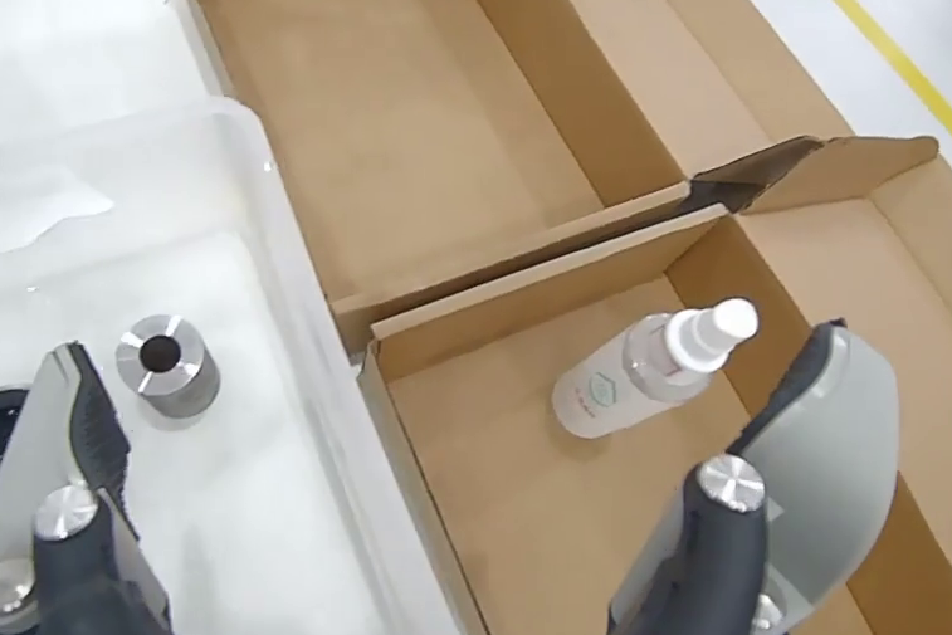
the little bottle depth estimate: 24.4 cm
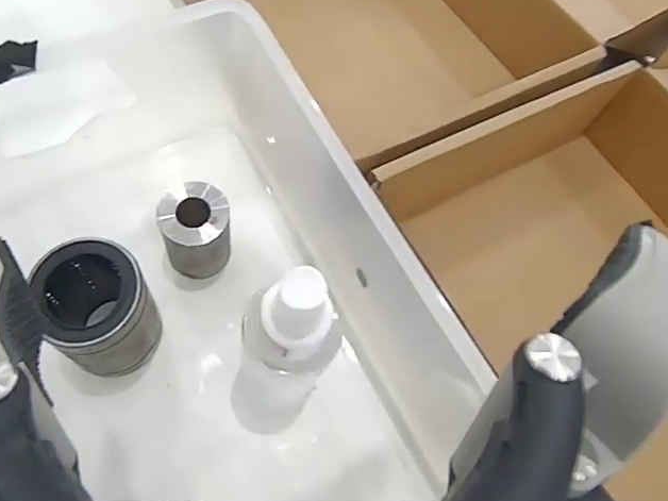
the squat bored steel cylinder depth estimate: 26.2 cm
